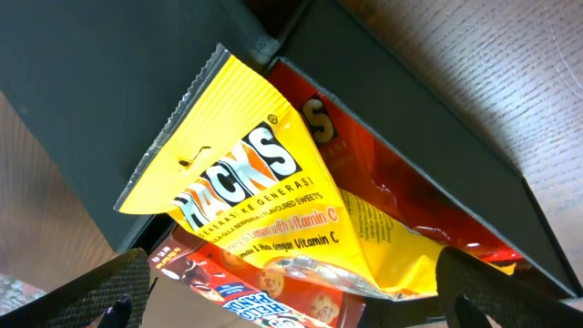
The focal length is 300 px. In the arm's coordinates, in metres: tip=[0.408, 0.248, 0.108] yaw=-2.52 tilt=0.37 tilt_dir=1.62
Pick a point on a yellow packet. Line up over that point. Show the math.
Yellow packet: pixel (265, 195)
Spot straight below the gripper: (302, 210)
Gap right in the image ≈ -0.016 m
Gap up in the image ≈ -0.001 m
Image right, in the arm's axes = (cos(yaw), sin(yaw)) = (cos(-2.52), sin(-2.52)) = (-0.813, -0.582)
Image up, in the arm's axes = (-sin(yaw), cos(yaw)) = (0.582, -0.813)
Move = gap right · image right + gap up · image up = -0.016 · (-0.813, -0.582) + (-0.001) · (0.582, -0.813) = (0.012, 0.010) m
New position = tip + move = (0.408, 0.248) + (0.012, 0.010) = (0.420, 0.258) m
Distance to move = √(0.012² + 0.010²) = 0.016 m
Lined up before the move (within 0.02 m)? 0.016 < 0.02, so yes
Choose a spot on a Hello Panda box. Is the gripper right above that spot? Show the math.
Hello Panda box: pixel (260, 301)
Spot straight below the gripper: (302, 210)
Gap right in the image ≈ -0.025 m
Gap up in the image ≈ -0.104 m
Image right, in the arm's axes = (cos(yaw), sin(yaw)) = (cos(-2.52), sin(-2.52)) = (-0.813, -0.582)
Image up, in the arm's axes = (-sin(yaw), cos(yaw)) = (0.582, -0.813)
Move = gap right · image right + gap up · image up = -0.025 · (-0.813, -0.582) + (-0.104) · (0.582, -0.813) = (-0.040, 0.099) m
New position = tip + move = (0.408, 0.248) + (-0.040, 0.099) = (0.368, 0.347) m
Distance to move = √((-0.040)² + 0.099²) = 0.107 m
Lined up (within 0.02 m)? 0.107 ≥ 0.02, so no
